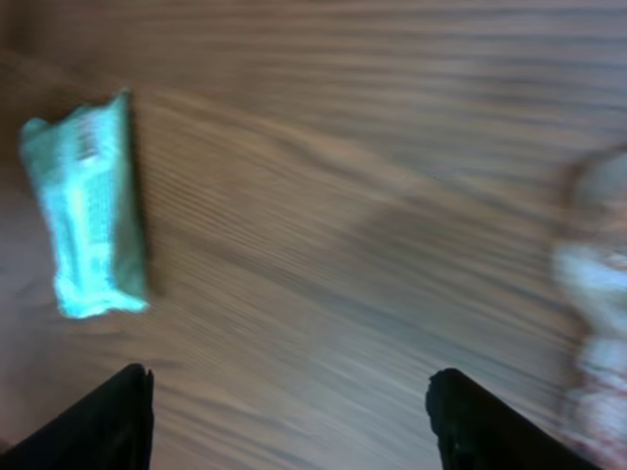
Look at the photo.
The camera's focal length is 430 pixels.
Q1. Depth of the surface at <257, 364> from the viewer?
A: 13 centimetres B: 7 centimetres C: 24 centimetres
A1. C: 24 centimetres

Q2. Which is closest to the camera between the surface at <136, 277> and the surface at <591, 372>?
A: the surface at <591, 372> B: the surface at <136, 277>
A2. A: the surface at <591, 372>

Q3. Let me check the distance from the surface at <257, 364> to the surface at <591, 372>.
A: 35 centimetres B: 78 centimetres C: 16 centimetres
A3. C: 16 centimetres

